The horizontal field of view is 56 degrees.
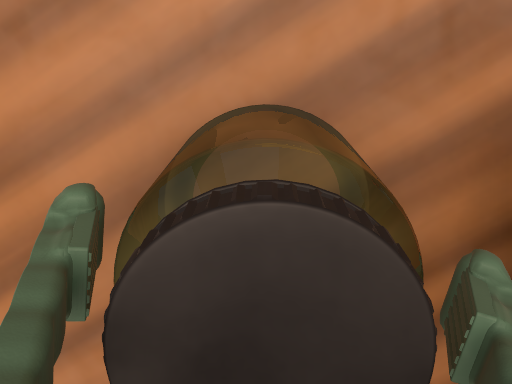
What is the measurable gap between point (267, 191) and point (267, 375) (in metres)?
0.05

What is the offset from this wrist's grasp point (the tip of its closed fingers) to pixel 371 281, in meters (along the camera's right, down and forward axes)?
(0.019, -0.002, -0.065)

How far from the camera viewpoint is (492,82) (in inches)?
8.37

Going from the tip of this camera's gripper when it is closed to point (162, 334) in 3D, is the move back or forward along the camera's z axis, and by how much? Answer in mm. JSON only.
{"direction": "back", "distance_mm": 60}

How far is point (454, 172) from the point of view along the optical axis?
225 mm

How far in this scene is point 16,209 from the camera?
23.4 centimetres

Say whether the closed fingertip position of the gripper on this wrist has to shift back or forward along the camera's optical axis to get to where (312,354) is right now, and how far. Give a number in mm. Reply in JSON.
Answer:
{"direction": "back", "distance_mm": 59}

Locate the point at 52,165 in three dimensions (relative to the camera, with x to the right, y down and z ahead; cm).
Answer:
(-9.7, -1.3, 22.7)

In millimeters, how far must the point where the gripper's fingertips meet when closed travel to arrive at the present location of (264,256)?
68

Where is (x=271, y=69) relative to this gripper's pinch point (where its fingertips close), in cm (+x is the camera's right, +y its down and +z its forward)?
(-0.1, -7.7, 3.7)

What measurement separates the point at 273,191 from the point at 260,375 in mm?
46

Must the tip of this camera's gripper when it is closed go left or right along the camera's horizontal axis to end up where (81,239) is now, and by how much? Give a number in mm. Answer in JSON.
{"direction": "left", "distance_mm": 58}

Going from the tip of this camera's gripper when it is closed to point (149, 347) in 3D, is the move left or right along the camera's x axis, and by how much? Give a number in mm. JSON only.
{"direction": "left", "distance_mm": 33}

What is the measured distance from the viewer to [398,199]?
0.23 metres

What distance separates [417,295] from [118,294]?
0.07 m

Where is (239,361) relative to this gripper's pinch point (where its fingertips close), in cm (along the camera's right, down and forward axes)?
(-1.2, 1.8, -5.8)

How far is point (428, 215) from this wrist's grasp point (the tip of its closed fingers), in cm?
9.5

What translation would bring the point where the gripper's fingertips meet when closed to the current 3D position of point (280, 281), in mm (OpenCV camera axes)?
(-2, -2, -65)

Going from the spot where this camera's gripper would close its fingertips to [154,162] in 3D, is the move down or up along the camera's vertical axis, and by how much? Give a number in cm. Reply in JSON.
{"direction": "up", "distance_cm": 3.7}

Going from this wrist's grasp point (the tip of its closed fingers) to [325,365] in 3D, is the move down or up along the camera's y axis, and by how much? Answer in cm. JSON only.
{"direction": "down", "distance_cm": 1.9}
